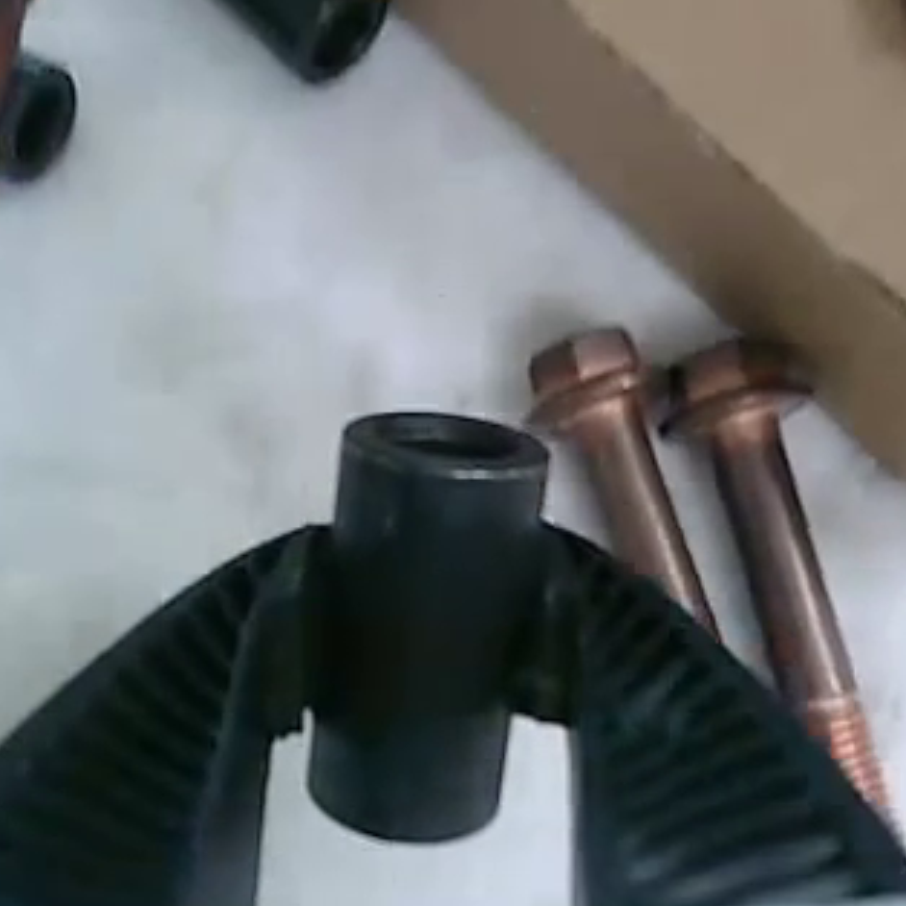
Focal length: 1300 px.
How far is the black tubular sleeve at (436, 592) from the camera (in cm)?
12.5
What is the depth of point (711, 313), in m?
0.188
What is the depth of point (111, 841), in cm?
8.8
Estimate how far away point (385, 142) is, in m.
0.197
